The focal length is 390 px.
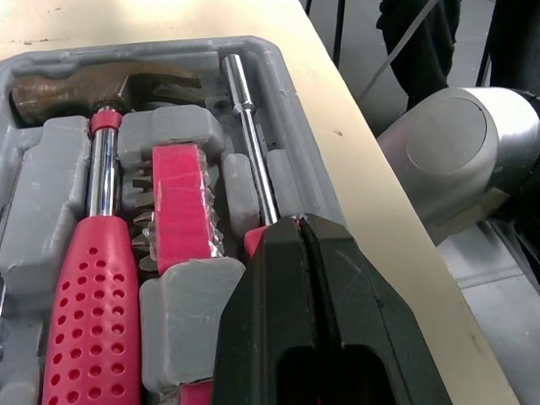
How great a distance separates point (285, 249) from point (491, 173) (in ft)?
0.68

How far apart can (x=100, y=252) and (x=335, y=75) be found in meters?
0.13

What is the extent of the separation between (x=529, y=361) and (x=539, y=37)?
68.4cm

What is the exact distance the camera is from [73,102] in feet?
0.46

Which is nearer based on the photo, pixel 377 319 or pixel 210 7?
pixel 377 319

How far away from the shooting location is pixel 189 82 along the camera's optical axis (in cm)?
15.1

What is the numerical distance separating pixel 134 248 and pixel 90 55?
91 mm

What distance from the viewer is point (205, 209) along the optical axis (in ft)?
0.36

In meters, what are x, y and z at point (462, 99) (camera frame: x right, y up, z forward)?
(0.126, 0.067, 0.251)

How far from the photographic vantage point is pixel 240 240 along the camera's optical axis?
113 mm

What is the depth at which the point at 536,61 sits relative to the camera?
0.81 metres

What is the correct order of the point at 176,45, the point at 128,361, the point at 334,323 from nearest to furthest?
the point at 334,323 < the point at 128,361 < the point at 176,45

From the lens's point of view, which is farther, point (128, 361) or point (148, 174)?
point (148, 174)

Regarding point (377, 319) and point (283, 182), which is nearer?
point (377, 319)

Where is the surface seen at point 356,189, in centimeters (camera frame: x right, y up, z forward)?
(3.0, 0.4, 13.4)

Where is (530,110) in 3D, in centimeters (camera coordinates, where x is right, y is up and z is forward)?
(16.6, 5.9, 24.4)

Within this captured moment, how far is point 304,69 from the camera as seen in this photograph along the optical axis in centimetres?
17.4

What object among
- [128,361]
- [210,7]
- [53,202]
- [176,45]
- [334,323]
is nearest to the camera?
[334,323]

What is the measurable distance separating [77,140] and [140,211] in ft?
0.12

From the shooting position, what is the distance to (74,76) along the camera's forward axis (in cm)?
14.4

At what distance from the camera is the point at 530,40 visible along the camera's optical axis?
80.2cm

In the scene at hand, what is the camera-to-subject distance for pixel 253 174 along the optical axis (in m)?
0.12

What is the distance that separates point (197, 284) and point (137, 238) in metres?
0.03
